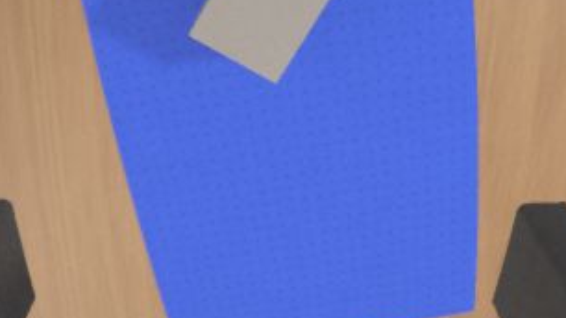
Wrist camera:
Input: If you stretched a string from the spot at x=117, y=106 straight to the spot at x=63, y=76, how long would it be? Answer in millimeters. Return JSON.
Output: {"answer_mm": 44}
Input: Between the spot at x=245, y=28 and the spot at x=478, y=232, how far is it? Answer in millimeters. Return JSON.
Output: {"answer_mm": 268}
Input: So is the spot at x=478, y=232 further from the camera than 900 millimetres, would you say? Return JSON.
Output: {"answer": false}
